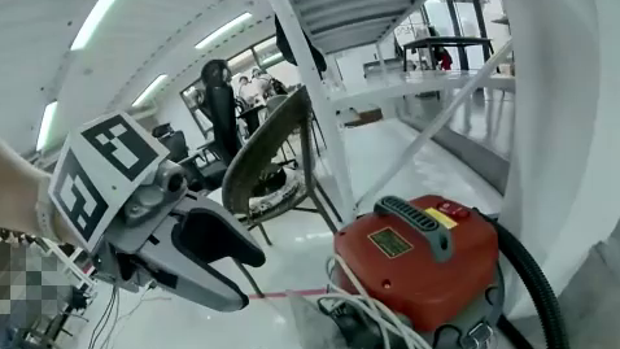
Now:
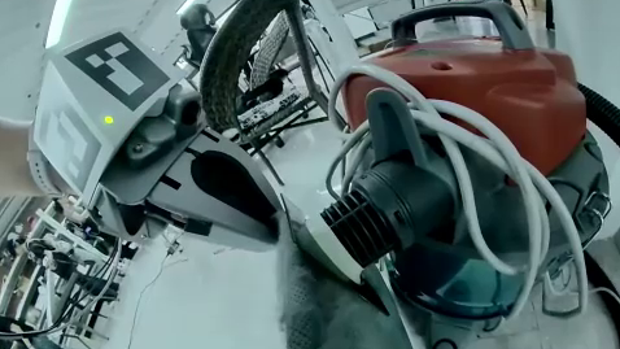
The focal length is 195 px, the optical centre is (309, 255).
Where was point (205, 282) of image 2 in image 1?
[188, 325]
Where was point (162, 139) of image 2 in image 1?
moved
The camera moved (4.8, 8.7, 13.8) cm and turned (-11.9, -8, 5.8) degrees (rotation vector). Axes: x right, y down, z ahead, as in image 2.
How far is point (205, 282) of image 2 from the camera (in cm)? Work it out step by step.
Match in image 1: (188, 325)
Lens distortion: too large to triangulate
Depth by eye ≈ 89.9 cm
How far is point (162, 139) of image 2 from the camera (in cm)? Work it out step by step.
Match in image 1: it moved, so can't triangulate
Depth by eye ≈ 9.5 cm
